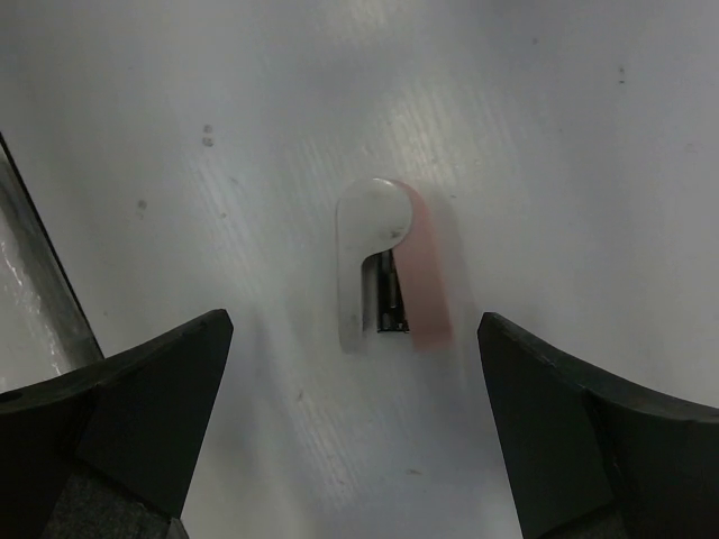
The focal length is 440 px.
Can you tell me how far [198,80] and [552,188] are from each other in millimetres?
145

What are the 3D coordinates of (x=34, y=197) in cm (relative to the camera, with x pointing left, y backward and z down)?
(14.3, -18.7, -3.0)

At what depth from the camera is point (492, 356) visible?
0.134 metres

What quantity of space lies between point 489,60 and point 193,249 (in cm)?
13.9

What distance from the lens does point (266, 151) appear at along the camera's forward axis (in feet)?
0.576

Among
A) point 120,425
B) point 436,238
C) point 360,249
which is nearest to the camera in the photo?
point 120,425

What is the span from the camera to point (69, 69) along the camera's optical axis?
179mm

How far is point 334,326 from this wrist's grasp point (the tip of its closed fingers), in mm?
35

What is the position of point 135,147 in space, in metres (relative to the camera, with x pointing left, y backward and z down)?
(0.096, -0.180, -0.049)

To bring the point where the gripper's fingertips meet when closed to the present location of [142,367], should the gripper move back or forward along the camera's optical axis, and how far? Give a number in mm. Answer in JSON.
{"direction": "back", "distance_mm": 55}

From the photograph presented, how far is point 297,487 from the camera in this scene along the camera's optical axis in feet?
0.632

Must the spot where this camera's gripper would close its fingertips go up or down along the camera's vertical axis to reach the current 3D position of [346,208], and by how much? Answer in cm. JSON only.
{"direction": "up", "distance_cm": 3.9}

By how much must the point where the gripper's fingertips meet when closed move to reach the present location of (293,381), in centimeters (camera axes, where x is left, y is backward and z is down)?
(2.6, -3.7, 3.0)

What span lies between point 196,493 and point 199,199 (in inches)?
5.19

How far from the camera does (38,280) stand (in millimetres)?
189

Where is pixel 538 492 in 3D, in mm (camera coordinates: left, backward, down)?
(-38, -97, 50)

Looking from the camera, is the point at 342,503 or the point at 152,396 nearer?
the point at 152,396

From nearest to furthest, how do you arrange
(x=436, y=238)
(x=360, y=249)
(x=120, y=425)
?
(x=120, y=425)
(x=360, y=249)
(x=436, y=238)

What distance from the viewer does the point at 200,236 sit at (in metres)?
0.182

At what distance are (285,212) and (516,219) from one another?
0.091 meters

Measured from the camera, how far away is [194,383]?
0.395ft

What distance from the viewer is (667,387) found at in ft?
0.568

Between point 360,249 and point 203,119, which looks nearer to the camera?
point 360,249

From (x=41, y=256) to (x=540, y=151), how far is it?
213 mm

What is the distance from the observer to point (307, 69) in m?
0.170

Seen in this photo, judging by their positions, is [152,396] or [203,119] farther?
[203,119]
